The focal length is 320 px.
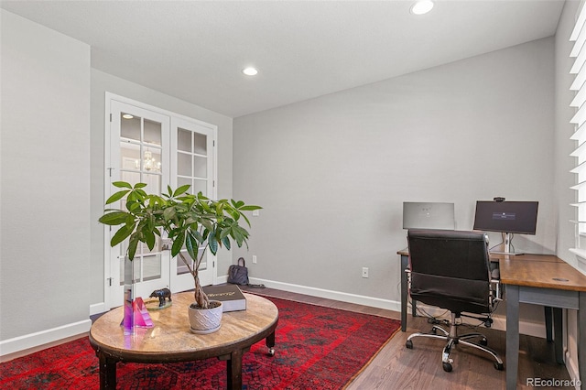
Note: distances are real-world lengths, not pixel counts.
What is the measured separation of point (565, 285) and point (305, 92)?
322cm

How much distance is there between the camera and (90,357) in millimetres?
2342

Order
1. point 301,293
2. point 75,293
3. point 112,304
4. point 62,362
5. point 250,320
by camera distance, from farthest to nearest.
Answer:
point 301,293 → point 112,304 → point 75,293 → point 62,362 → point 250,320

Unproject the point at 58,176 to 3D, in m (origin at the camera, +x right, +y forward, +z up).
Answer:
(-1.96, 2.70, 0.16)

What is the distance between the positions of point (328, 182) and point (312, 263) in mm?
1057

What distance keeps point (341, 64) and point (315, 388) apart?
2841 mm

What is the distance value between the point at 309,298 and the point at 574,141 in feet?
9.72

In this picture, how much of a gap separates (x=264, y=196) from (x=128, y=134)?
6.27 ft

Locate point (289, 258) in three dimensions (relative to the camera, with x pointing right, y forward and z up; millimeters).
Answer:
(-44, 4391, -865)

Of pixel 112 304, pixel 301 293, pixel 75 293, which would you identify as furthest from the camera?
pixel 301 293

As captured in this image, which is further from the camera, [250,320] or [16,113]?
[16,113]

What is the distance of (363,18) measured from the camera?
249 cm

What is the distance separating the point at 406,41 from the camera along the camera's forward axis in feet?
9.27

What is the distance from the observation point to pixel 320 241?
4121 millimetres

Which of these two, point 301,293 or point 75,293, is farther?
point 301,293

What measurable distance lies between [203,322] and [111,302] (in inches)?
91.9

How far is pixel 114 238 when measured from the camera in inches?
59.3

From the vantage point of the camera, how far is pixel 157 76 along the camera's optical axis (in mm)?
3562

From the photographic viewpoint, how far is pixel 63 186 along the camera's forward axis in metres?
2.73

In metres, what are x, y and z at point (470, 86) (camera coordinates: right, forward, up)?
(1.73, 3.15, 1.06)

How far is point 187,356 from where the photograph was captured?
1.48 m

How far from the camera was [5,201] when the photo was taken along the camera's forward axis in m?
2.41

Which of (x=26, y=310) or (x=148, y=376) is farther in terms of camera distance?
(x=26, y=310)
